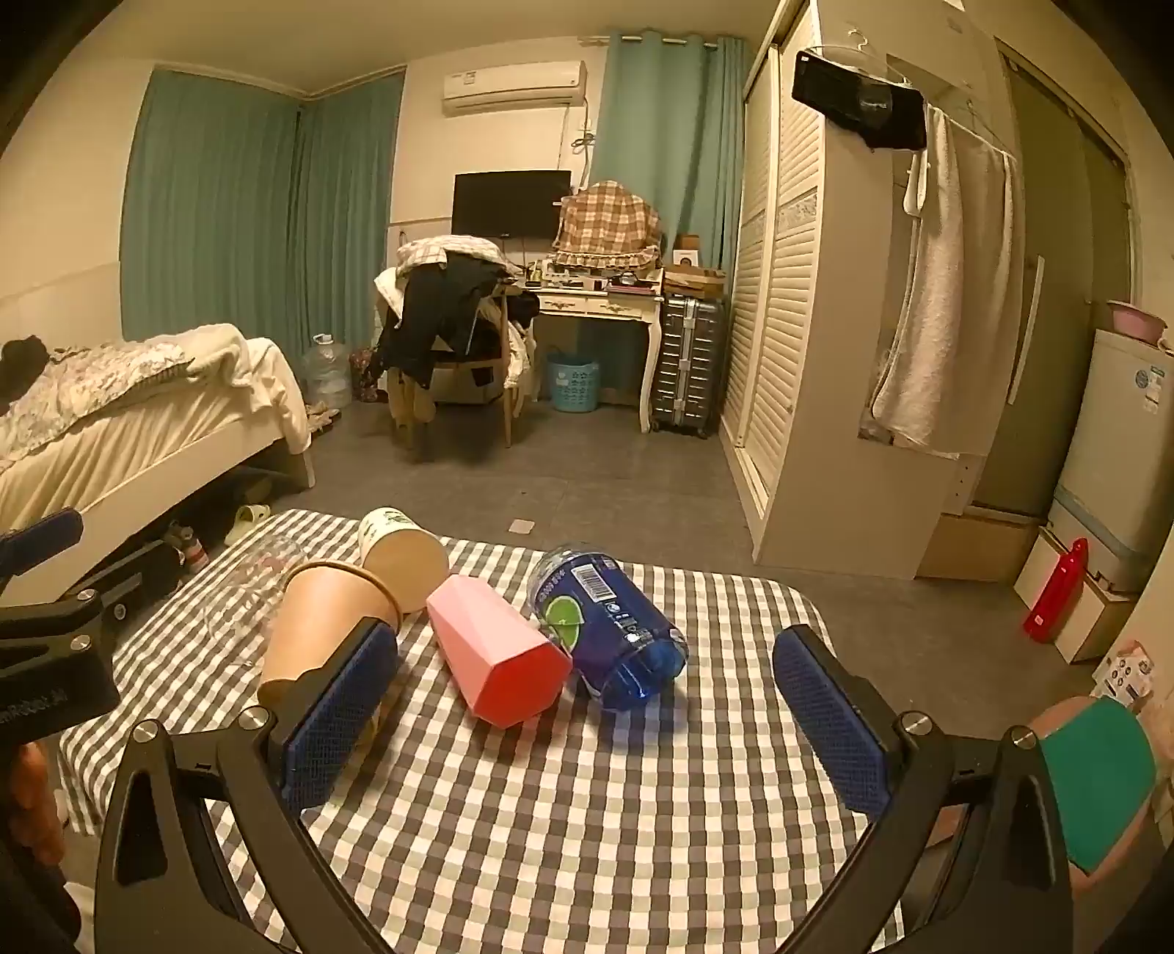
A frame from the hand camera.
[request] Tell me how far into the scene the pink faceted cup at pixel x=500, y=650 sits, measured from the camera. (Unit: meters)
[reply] Maybe 0.229 meters.
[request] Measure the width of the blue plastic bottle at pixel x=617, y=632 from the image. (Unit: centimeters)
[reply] Around 6.0 centimeters, I'd say.
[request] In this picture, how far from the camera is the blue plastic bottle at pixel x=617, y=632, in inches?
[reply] It's 9.6 inches away.
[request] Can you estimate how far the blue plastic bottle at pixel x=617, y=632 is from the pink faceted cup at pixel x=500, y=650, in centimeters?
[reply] Somewhere around 6.6 centimeters.
